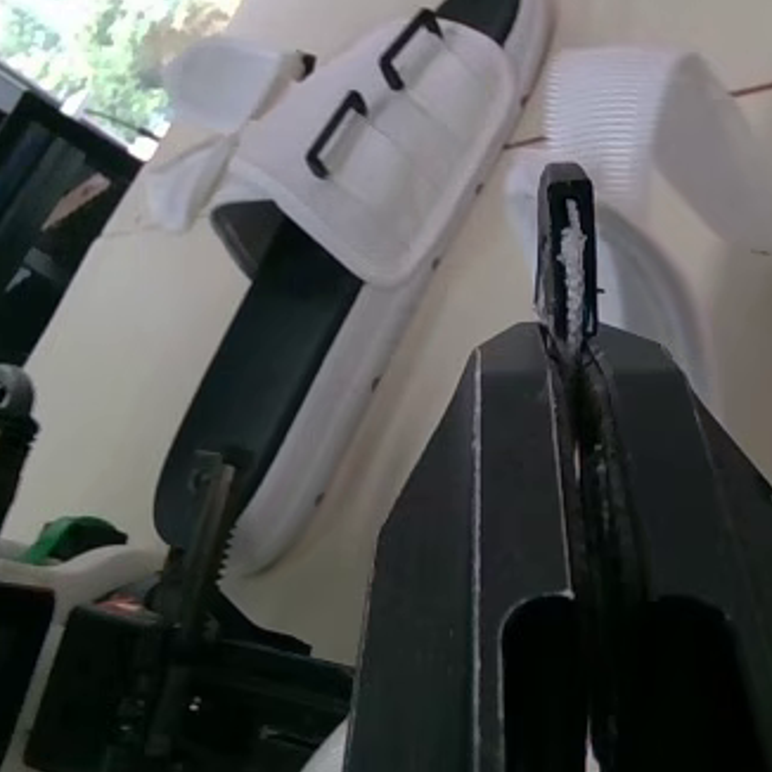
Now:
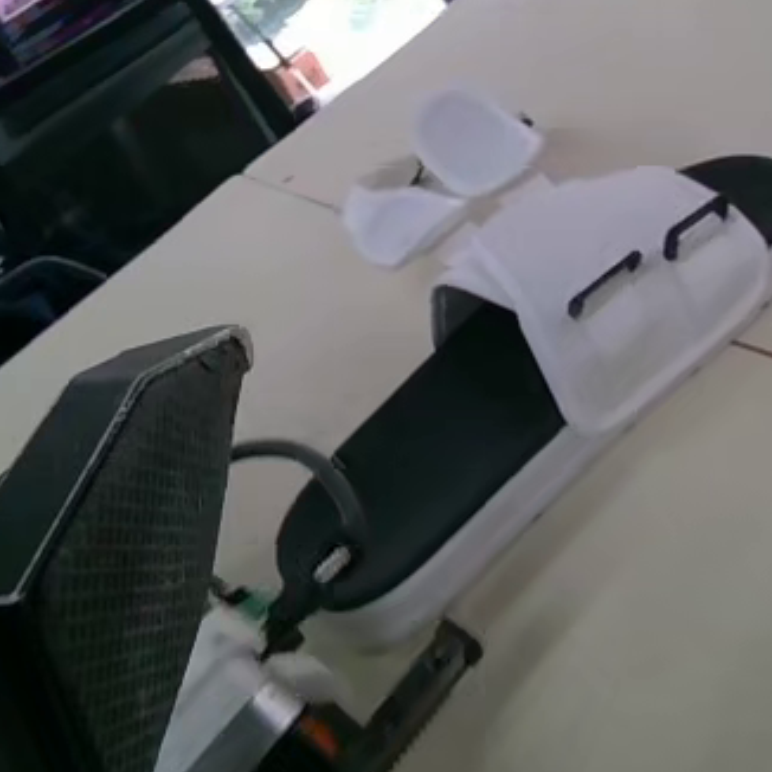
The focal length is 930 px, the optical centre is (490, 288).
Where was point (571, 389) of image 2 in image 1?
[354, 247]
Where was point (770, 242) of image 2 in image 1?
[501, 41]
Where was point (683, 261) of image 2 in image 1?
[413, 87]
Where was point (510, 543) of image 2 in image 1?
[356, 416]
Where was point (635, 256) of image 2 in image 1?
[356, 96]
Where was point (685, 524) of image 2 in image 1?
[489, 318]
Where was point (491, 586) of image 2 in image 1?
[347, 460]
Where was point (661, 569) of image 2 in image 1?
hidden
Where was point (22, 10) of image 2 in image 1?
out of view
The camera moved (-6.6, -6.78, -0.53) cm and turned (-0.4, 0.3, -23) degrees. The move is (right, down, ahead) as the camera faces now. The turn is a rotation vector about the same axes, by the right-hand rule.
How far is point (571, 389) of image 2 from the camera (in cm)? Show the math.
Same point in image 1: (354, 247)
Lens distortion: small
Corrected for the turn = (354, 247) rotated by (0.4, -0.3, 23) degrees = (377, 190)
Disparity in y = 190 - 389 = -199 px
Pixels from centre = 190 - 288 = -98 px
Depth = (focal length * move down - pixels from centre * move ahead) / disparity = (930 * (-6.78) - (-98) * (-0.53)) / (-199) = (-6305.4 - 51.94) / (-199) = -6357.34 / (-199) = 31.9 cm
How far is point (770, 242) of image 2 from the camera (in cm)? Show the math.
Same point in image 1: (501, 41)
Lens distortion: small
Corrected for the turn = (501, 41) rotated by (0.4, -0.3, 23) degrees = (593, 57)
Disparity in y = 57 - 242 = -185 px
Pixels from centre = 57 - 288 = -231 px
Depth = (focal length * move down - pixels from centre * move ahead) / disparity = (930 * (-6.78) - (-231) * (-0.53)) / (-185) = (-6305.4 - 122.43) / (-185) = -6427.83 / (-185) = 34.7 cm
